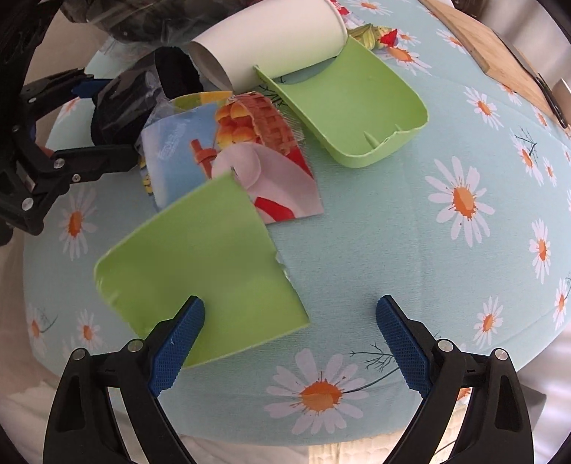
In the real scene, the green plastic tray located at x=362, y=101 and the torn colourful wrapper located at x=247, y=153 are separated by 8.3 cm, point to point.
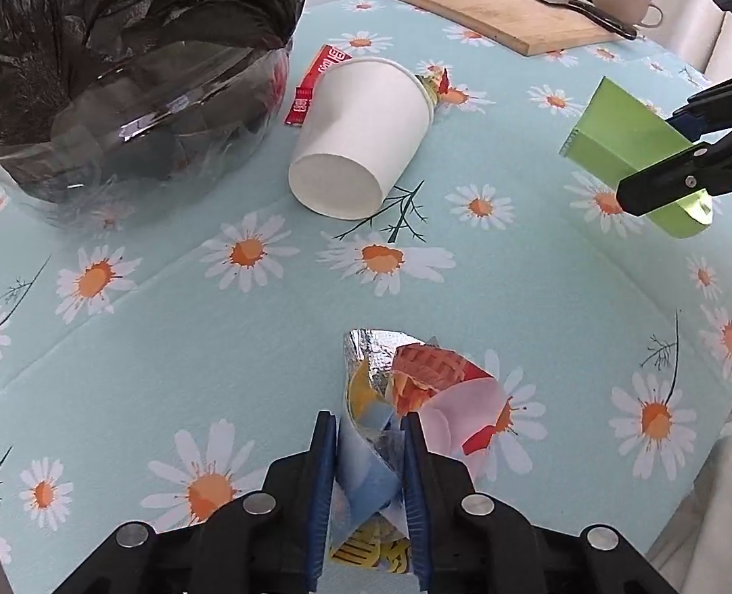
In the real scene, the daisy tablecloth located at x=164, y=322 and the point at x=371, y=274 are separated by 11.5 cm, point to point.
